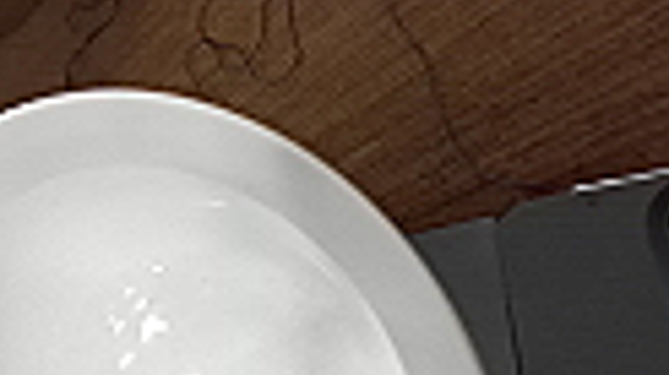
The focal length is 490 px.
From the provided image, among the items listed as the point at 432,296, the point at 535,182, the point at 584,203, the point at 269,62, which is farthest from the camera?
the point at 269,62

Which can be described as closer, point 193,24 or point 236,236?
point 236,236

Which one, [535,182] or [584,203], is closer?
[584,203]

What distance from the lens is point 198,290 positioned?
0.164 metres

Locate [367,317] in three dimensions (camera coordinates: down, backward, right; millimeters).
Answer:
(38, -141, 10)

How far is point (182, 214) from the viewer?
0.157 meters

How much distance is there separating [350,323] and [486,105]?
26.21 inches

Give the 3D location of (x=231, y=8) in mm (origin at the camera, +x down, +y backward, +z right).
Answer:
(-368, -1031, -211)

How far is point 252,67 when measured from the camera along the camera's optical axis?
0.989 m

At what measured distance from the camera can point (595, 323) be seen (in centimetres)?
40.2

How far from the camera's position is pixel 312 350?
153mm

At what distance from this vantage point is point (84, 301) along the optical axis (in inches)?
6.59

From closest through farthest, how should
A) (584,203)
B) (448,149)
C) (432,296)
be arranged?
1. (432,296)
2. (584,203)
3. (448,149)

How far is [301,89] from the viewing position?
0.932 meters

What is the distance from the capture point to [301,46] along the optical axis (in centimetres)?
94.8

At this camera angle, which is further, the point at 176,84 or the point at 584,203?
the point at 176,84

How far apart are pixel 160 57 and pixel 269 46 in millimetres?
319

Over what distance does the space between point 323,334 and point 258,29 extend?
92.7cm

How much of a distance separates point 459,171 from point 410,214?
121 millimetres

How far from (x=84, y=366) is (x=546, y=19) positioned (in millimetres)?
731

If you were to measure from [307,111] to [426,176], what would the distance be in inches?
10.60

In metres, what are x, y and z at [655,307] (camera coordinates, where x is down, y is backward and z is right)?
(0.096, -0.380, 0.257)

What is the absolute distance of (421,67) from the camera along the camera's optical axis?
825mm
